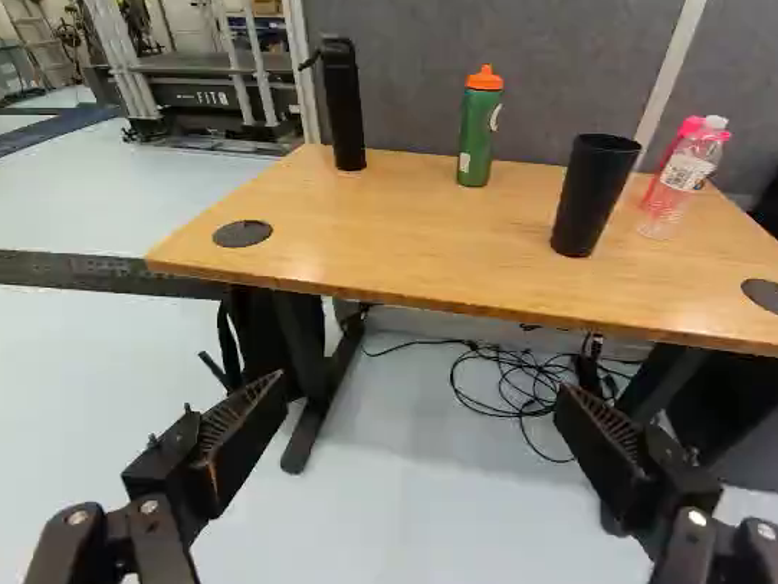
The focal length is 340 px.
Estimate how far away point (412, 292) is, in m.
0.47
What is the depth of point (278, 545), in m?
0.81
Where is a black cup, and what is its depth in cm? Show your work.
Location: (594, 194)
Endpoints: (580, 256), (609, 135)
Span in pixels = √((609 - 580)² + (256 - 135)²) = 124 px
Physical span ≈ 17.1 cm
Distance from the camera = focal length × physical span / span in pixels = 340 × 17.1 / 124 = 46.9 cm
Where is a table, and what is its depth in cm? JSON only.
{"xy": [420, 274], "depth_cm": 50.0}
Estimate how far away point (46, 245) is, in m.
1.71
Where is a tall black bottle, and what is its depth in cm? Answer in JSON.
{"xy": [345, 107], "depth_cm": 68.8}
